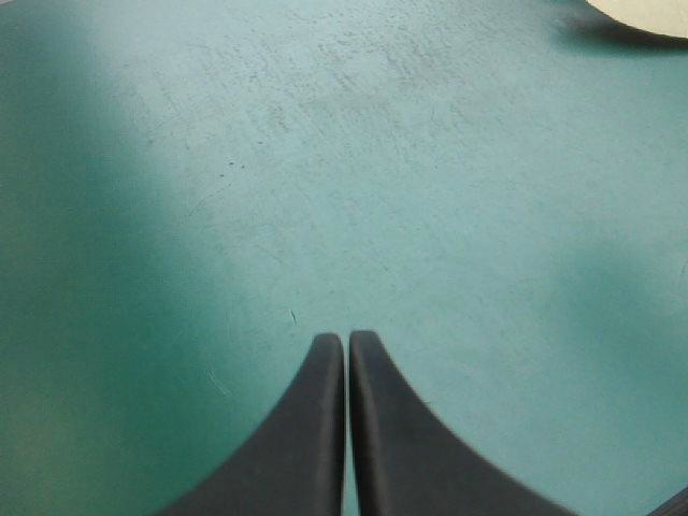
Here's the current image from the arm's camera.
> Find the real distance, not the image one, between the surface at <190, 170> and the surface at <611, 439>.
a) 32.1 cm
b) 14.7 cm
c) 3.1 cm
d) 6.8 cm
a
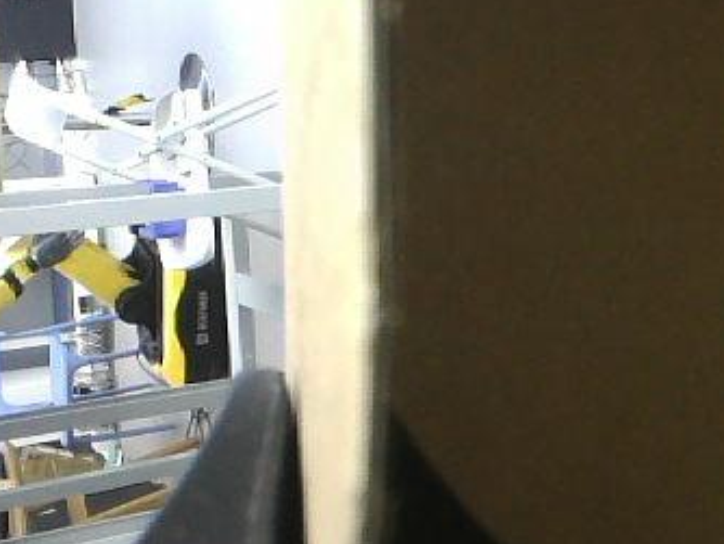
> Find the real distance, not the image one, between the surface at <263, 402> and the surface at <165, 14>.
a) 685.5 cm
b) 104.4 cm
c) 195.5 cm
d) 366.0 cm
d
